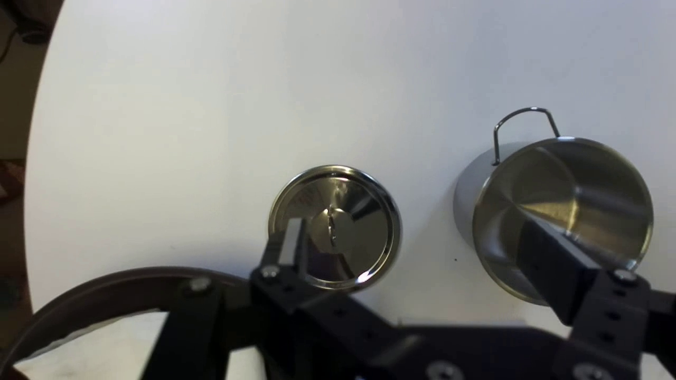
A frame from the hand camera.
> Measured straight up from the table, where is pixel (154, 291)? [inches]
0.9
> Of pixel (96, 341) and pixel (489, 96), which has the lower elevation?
pixel (489, 96)
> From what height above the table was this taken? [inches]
11.5
